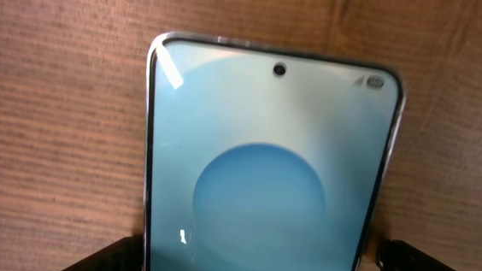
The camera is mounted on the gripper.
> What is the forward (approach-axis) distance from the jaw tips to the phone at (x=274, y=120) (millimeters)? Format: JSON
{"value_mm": 6}
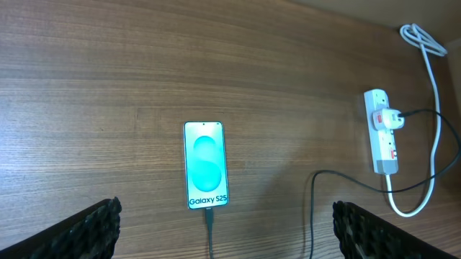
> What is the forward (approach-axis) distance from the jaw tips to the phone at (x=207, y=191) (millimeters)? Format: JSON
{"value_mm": 233}
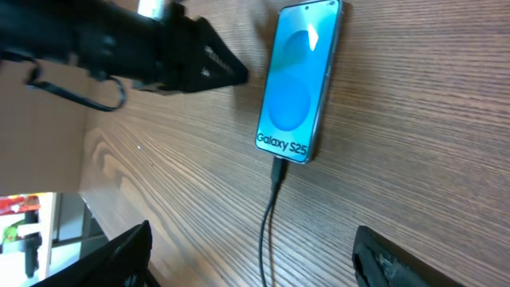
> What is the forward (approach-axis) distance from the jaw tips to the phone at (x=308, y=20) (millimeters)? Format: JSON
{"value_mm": 188}
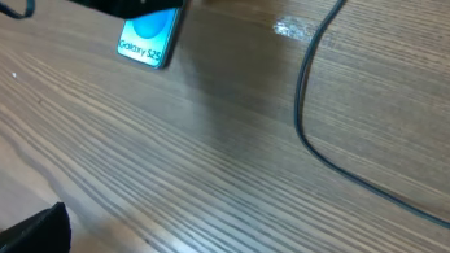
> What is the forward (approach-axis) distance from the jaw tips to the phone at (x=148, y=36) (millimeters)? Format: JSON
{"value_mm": 342}
